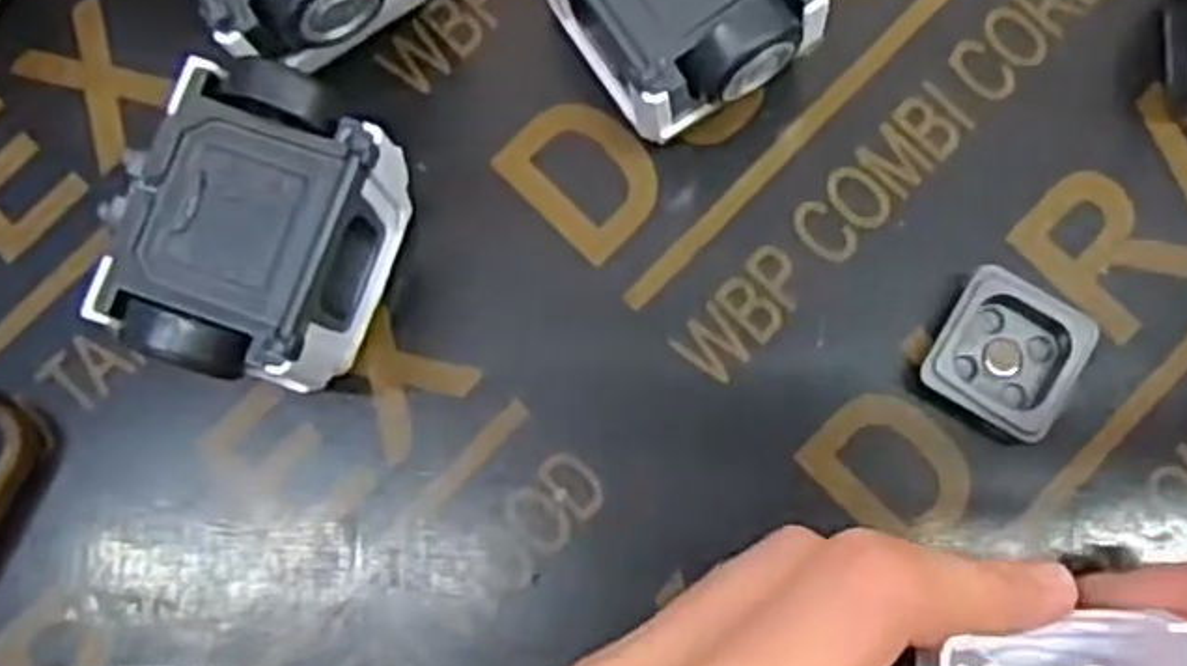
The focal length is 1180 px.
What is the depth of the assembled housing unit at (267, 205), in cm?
24.9
